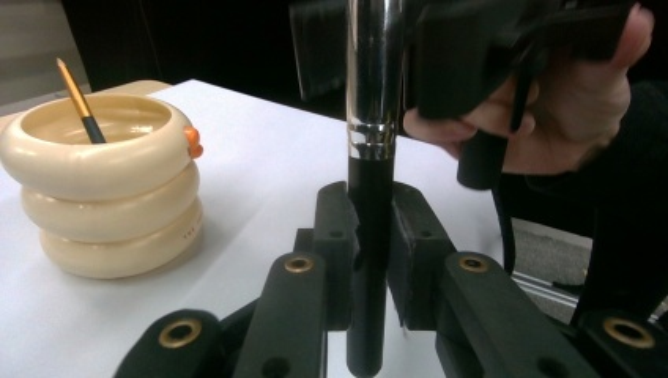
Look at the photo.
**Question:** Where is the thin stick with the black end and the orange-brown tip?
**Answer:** It is leaning inside the cream-coloured pot on the left.

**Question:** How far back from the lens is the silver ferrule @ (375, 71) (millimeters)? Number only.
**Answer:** 69

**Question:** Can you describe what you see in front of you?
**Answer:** A white tabletop holds a cream-coloured, ring-shaped pot with a thin stick standing in it. In the middle, my black gripper jaws are closed around an upright rod with a black lower part and a shiny silver upper part. On the right, a person's hand grips a dark device, and the background is mostly dark.

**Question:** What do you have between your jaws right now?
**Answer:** A black and silver rod-like handle.

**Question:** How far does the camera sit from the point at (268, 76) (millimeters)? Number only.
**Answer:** 1108

